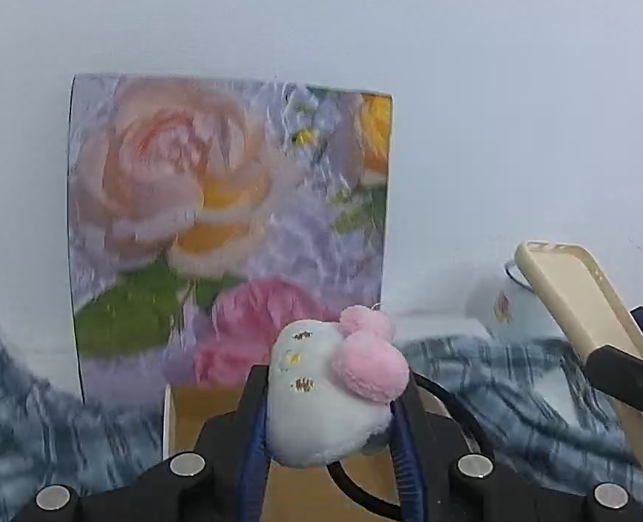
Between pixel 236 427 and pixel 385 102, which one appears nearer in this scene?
pixel 236 427

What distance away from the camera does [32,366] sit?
0.412m

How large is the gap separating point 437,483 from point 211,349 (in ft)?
1.159

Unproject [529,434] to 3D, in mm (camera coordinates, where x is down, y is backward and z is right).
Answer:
(175, -401, 208)

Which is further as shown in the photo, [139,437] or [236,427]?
[139,437]

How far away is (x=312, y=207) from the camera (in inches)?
16.29

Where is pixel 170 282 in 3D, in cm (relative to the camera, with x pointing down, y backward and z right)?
(1.9, -38.1, -13.1)

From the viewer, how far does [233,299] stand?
40.4cm

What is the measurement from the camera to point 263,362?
0.424m

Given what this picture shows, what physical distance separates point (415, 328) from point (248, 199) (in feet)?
1.029

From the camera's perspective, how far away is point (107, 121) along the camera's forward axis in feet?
1.107

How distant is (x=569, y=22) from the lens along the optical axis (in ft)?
1.718

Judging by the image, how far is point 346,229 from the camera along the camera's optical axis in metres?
0.429

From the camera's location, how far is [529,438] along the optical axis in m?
0.396

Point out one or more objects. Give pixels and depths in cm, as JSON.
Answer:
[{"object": "white plush toy", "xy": [324, 406], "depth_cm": 9.4}, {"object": "beige phone case", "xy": [586, 299], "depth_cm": 20.6}]

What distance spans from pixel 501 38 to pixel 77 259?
1.771ft

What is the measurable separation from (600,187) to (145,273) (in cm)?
73.4

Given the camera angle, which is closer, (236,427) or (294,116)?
(236,427)
